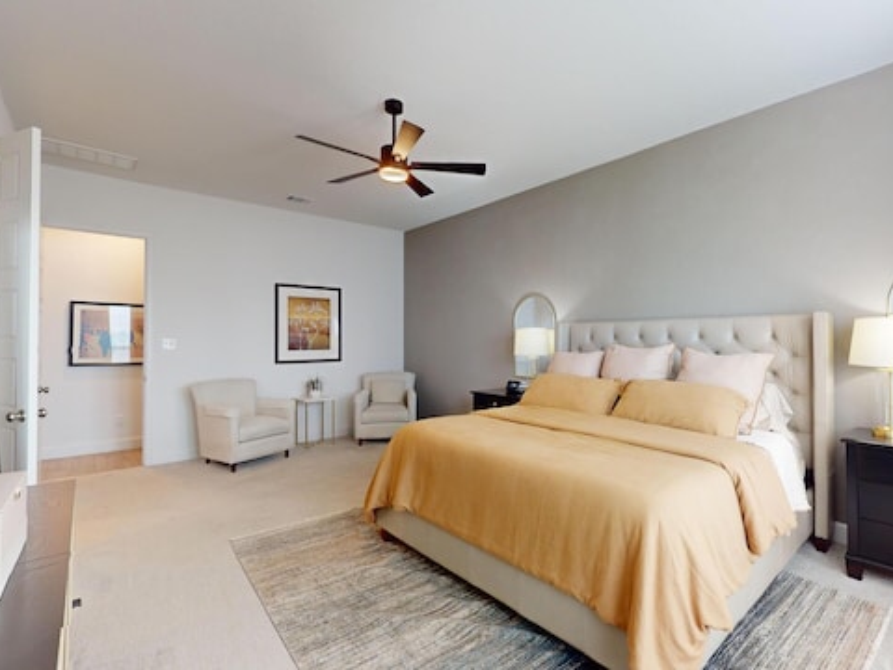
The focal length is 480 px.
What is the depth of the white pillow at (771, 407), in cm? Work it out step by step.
Edge pixels: (775, 382), (765, 431)
Real span ≈ 31.8 cm
Span in the image = √((775 − 765)² + (431 − 382)²) = 50 px
Depth = focal length × real span / span in the image = 480 × 31.8 / 50 = 305.3 cm
